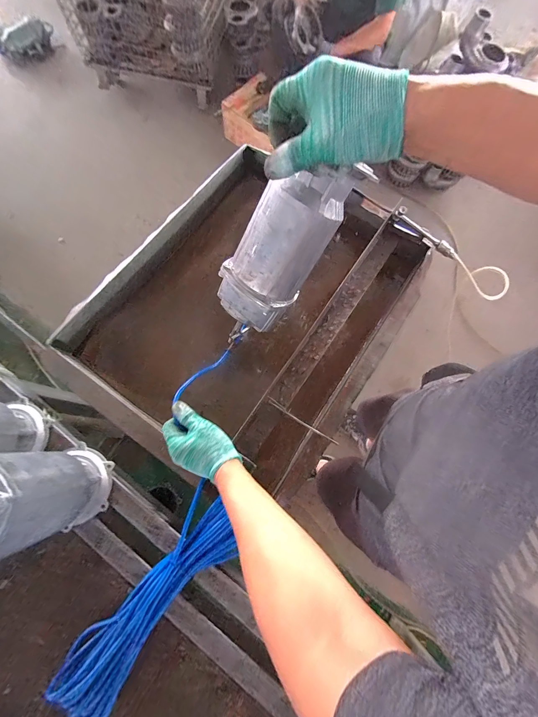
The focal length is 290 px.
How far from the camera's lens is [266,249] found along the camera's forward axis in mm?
433

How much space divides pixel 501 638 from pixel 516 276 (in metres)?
1.68

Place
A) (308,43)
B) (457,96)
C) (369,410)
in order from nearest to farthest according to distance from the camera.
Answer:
(457,96) < (369,410) < (308,43)

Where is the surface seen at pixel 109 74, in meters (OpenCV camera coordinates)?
(-1.059, -1.884, 1.935)

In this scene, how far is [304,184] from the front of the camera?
0.38 metres

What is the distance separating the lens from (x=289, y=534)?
0.34m

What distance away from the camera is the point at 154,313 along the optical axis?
2.381 ft

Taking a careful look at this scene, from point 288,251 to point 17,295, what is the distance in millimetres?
1823

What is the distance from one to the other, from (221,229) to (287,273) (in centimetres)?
40.9

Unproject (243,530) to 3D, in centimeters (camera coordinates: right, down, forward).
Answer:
(-3.0, 20.3, 34.5)

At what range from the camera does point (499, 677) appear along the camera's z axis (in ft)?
0.56

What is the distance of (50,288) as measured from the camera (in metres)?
1.68

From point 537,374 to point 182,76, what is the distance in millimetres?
2502

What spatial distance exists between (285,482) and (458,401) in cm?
36.4

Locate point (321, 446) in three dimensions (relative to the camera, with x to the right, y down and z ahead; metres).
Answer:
(0.103, 0.173, 0.569)

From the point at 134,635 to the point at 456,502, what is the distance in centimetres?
50.5

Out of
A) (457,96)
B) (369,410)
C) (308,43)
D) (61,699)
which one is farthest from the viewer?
(308,43)

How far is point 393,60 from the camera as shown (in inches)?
72.31

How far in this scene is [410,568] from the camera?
258 millimetres

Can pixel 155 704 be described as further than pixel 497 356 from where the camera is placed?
No

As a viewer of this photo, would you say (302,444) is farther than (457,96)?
Yes

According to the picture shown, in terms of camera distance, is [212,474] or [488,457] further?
[212,474]

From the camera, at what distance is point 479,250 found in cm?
140.7
